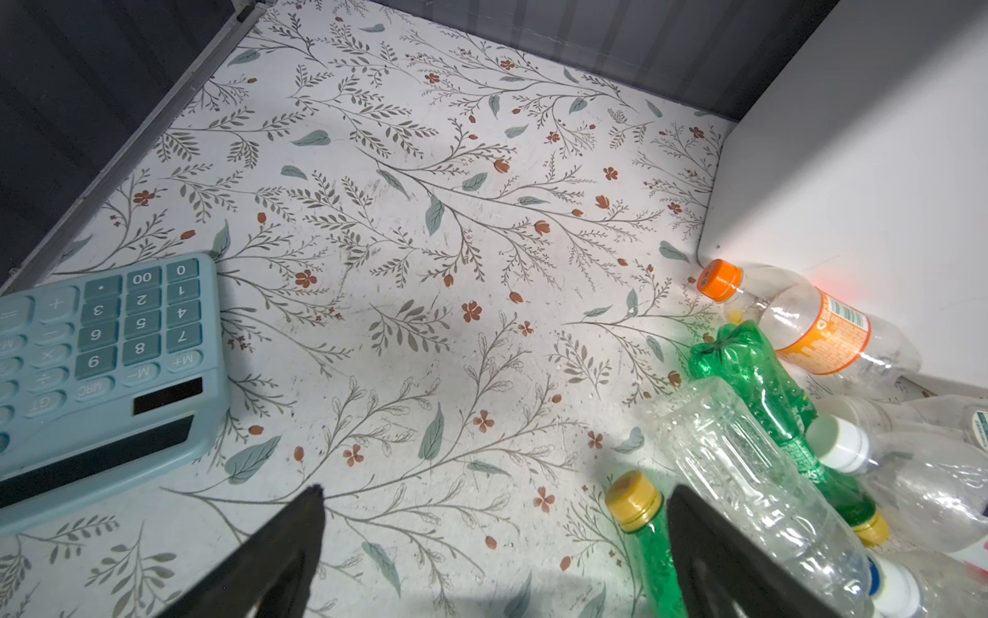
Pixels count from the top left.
**Question:** If a divider were set up midway between the yellow-capped green bottle at (633, 498) and the blue calculator at (115, 389), which compartment would the yellow-capped green bottle at (633, 498) end up in, from the camera's view: left or right? Format: JSON
**Answer:** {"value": "right"}

**Question:** When laying out callouts, which side of the yellow-capped green bottle at (633, 498), right or left, is farther from the gripper? Format: JSON
**Answer:** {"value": "right"}

